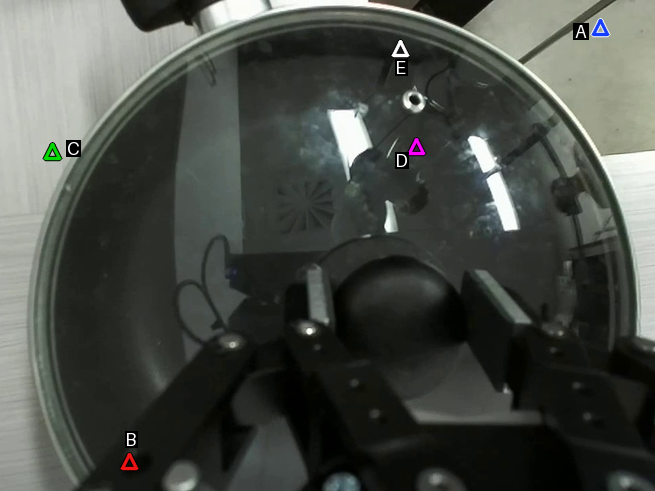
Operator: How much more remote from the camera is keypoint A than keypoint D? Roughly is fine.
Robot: 1170 mm
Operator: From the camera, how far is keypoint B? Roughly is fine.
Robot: 82 mm
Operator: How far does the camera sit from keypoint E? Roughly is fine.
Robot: 209 mm
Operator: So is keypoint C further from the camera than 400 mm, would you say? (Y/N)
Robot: N
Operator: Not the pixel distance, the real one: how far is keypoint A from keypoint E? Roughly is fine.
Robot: 1448 mm
